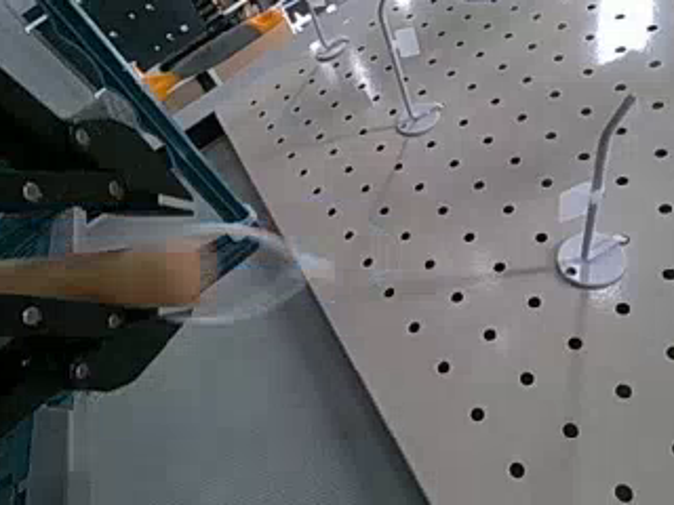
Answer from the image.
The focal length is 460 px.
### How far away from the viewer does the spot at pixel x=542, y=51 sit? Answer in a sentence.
The estimated depth of the spot at pixel x=542, y=51 from the camera is 33.4 centimeters.

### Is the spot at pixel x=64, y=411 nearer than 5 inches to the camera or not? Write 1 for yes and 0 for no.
0

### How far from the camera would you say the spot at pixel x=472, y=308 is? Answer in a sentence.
The camera is separated from the spot at pixel x=472, y=308 by 24.0 centimeters.

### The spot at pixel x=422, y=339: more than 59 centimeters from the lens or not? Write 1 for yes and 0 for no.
0

